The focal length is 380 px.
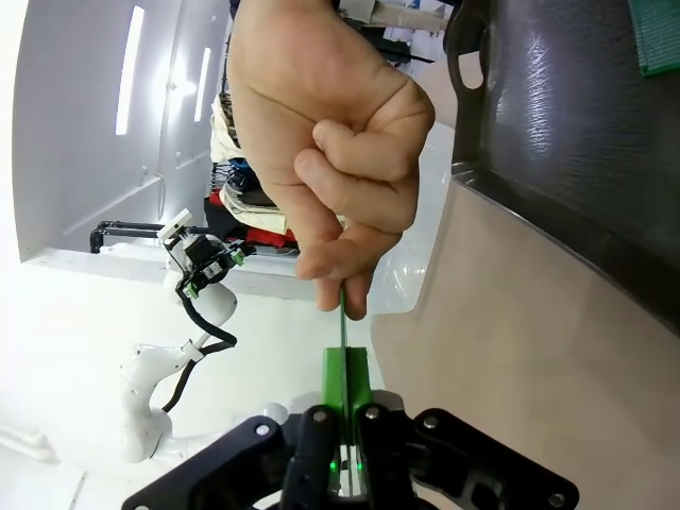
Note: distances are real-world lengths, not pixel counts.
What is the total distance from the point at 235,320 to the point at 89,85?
1.932m

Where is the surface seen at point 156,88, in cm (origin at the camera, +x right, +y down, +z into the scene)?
(-184.0, -175.5, 325.5)

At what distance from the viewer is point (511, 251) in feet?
1.160

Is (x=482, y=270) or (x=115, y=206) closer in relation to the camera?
(x=482, y=270)

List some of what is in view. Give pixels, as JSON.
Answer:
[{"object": "PCB", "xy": [343, 319]}]

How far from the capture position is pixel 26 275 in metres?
1.658

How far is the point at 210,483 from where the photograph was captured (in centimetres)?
8.1

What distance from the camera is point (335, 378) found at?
13.5cm

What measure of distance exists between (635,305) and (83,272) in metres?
2.161

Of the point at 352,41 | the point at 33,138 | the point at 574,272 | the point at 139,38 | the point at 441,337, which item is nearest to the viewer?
the point at 352,41

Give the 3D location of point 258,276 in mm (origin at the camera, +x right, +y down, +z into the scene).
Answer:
(-444, 69, 2047)

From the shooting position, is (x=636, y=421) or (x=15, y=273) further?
(x=15, y=273)

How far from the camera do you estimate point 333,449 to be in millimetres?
94

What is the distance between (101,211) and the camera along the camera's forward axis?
8.578ft

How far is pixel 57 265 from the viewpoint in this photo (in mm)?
1721

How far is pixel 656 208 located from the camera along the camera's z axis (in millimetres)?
172

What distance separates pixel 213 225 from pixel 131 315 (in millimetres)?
657

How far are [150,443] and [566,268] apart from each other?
886 mm
